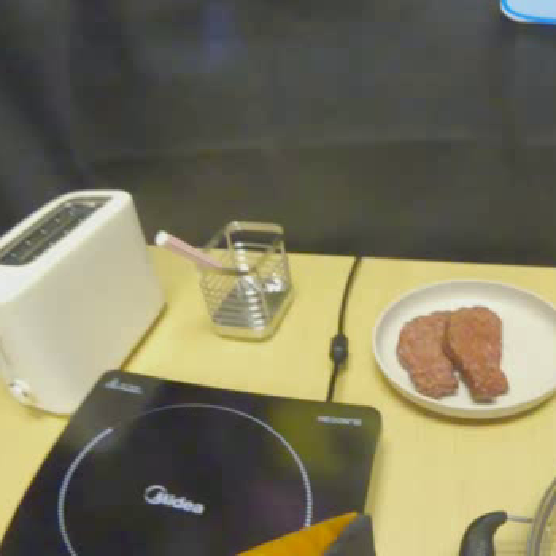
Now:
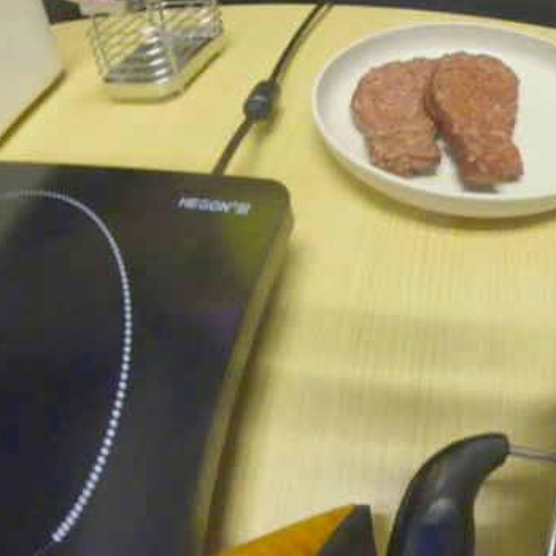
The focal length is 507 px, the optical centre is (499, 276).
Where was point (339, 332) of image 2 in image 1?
[414, 488]
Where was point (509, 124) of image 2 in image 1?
[497, 357]
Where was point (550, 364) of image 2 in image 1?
[535, 497]
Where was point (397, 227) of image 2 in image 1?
[437, 429]
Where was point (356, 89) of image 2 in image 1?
[398, 340]
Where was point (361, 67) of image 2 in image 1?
[399, 322]
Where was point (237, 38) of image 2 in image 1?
[301, 288]
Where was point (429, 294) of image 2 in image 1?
[462, 465]
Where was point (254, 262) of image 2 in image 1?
[371, 452]
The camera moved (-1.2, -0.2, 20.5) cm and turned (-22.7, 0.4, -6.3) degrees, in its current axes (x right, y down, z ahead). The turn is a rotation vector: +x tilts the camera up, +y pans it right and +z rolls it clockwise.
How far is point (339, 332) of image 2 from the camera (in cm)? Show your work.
Match in image 1: (414, 488)
Lens distortion: too large to triangulate
Depth by eye ≈ 23.1 cm
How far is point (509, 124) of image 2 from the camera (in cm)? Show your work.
Match in image 1: (497, 357)
Lens distortion: too large to triangulate
Depth by eye ≈ 31.9 cm
